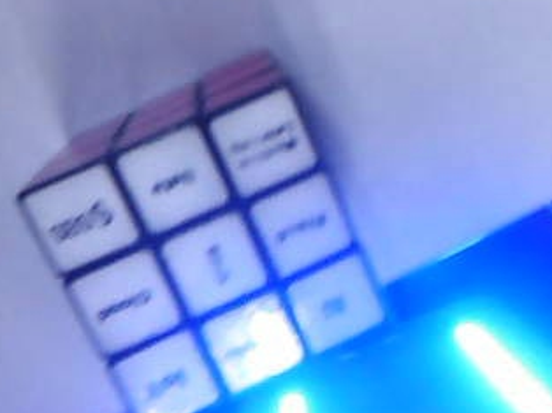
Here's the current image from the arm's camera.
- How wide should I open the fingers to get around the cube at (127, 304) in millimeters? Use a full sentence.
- The cube at (127, 304) is approximately 18 mm in width.
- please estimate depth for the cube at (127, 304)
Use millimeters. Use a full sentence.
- In this image, the depth of the cube at (127, 304) is roughly 163 mm.
